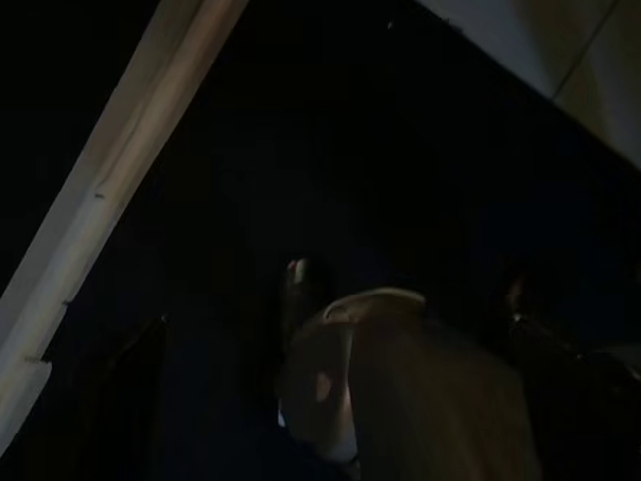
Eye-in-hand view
1. Tell me the distance from the viewpoint to point 630,165. Report lengths in cm. Digits only.
67.6
2. From where this photo was taken, how far away is point 6,354 (cm)? Digits only.
53.6
3. Between point 165,90 and point 524,81, how much farther out is the latter (cm)? Digits only.
8.6
4. depth check: point 511,5 vs point 0,309, which is farther
point 511,5
5. Give an estimate of the distance between point 165,90 and point 524,81. Report lengths in cm. Digits only.
37.4
6. More than 35 centimetres between the camera and point 90,315? Write 1 for yes and 0 for no.
1
